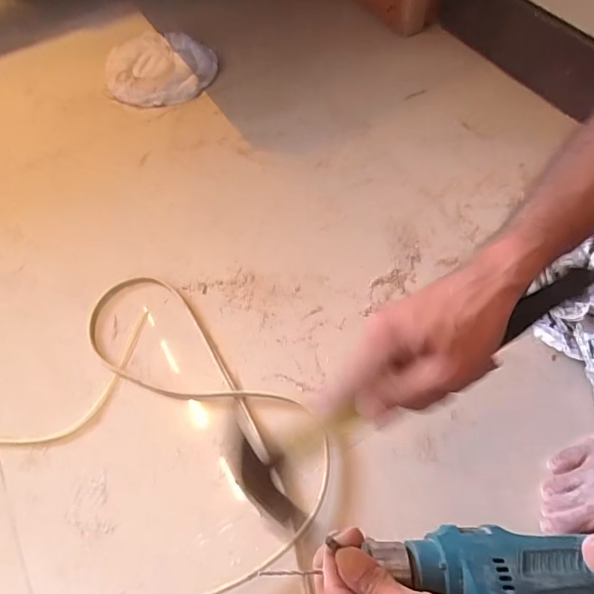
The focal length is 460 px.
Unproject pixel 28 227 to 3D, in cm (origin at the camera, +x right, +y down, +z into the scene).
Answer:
(-37.5, -9.7, 64.1)

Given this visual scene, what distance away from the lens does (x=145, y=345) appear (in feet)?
1.742

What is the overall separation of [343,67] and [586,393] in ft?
2.331

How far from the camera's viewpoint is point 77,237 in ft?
2.106

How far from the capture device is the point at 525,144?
67.3cm

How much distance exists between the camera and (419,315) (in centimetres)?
29.7

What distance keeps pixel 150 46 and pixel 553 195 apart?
77.4 cm

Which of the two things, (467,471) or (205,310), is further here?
(205,310)

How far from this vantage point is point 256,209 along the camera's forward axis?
24.99 inches

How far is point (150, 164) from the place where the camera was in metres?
0.675

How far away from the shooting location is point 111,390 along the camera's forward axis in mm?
508

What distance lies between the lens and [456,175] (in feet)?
2.135

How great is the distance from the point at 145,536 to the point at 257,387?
0.177 m

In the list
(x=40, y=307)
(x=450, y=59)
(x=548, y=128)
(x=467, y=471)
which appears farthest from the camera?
(x=450, y=59)

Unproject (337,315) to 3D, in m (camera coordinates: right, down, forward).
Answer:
(0.049, 0.022, 0.554)

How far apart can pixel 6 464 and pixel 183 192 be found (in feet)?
1.303

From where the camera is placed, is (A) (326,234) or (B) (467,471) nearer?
(B) (467,471)

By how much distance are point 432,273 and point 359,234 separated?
0.113 metres

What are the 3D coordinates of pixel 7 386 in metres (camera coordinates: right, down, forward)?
(-0.329, 0.101, 0.523)

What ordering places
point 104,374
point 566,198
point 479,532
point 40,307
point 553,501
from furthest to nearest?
point 40,307, point 104,374, point 553,501, point 479,532, point 566,198

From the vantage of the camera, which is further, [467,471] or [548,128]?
[548,128]

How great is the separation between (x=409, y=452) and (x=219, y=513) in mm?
199

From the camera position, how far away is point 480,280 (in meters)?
0.294
